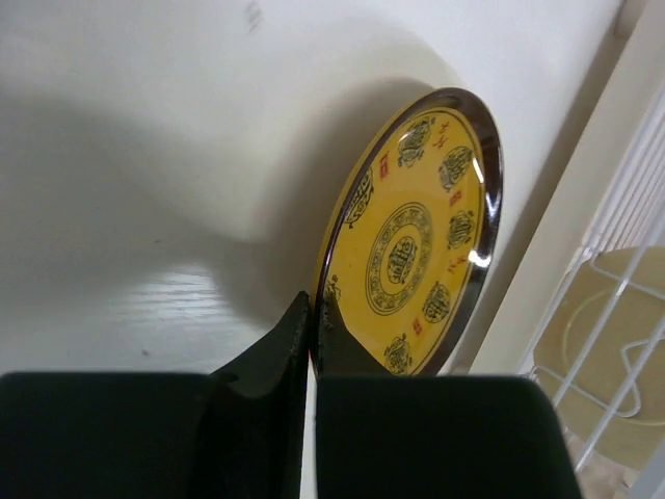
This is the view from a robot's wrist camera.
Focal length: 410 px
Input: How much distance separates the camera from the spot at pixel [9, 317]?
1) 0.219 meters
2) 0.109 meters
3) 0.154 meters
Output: 2
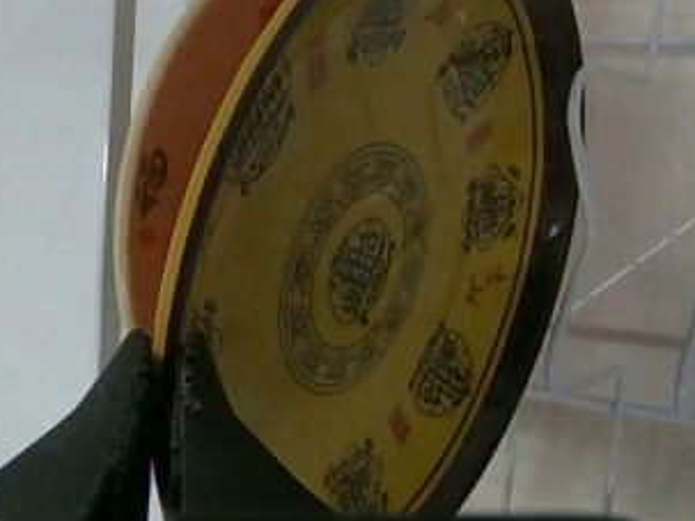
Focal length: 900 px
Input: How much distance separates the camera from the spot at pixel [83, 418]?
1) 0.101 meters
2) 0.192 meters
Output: 1
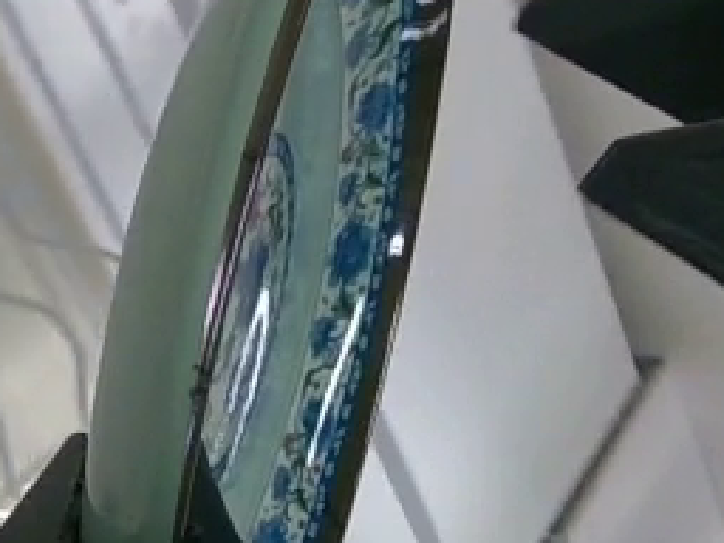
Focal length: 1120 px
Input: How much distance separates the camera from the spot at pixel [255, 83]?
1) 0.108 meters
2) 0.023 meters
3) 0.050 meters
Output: 1
